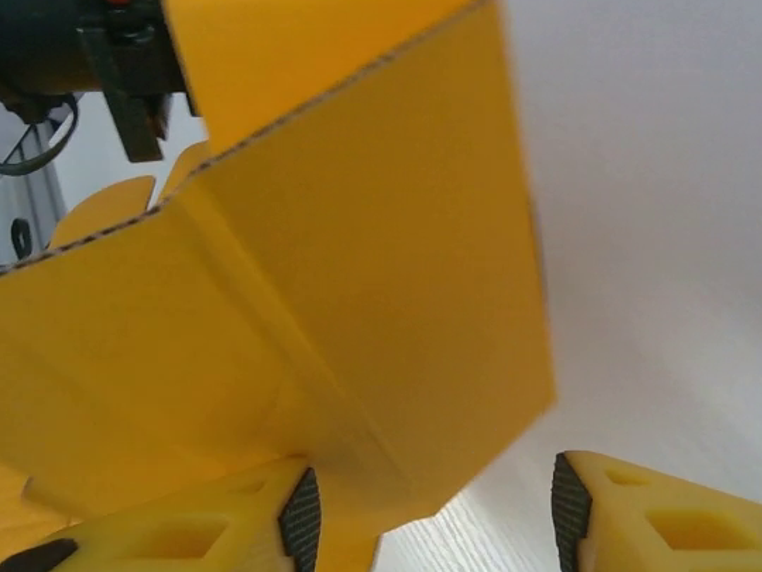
Depth reading at the paper box @ column 359, row 301? (Unit: m) Return JSON.

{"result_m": 0.079}

Side offset from my fingertips to the paper box @ column 359, row 301? (Unit: m) Return JSON. Count right as positive.

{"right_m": -0.011}

vertical offset, wrist-cam image, gripper line to the paper box @ column 359, row 301
(Unit: m) Return JSON. Use signs: + is down.

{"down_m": -0.034}

